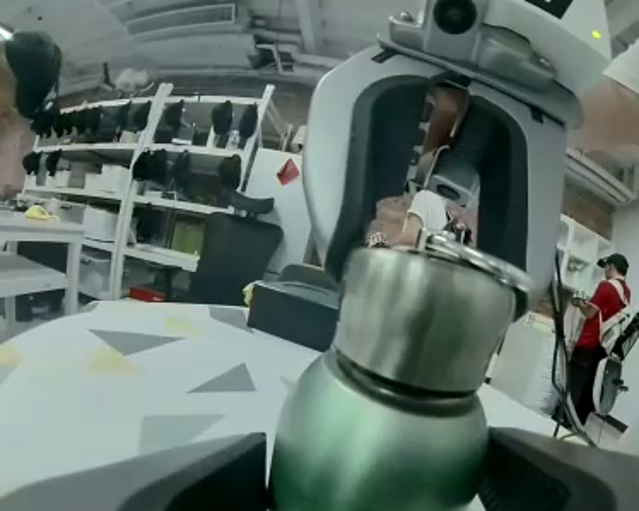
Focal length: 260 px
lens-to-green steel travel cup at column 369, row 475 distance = 60mm
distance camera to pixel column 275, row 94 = 2579mm
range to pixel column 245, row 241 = 1711mm
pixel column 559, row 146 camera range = 79mm
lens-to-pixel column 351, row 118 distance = 94mm
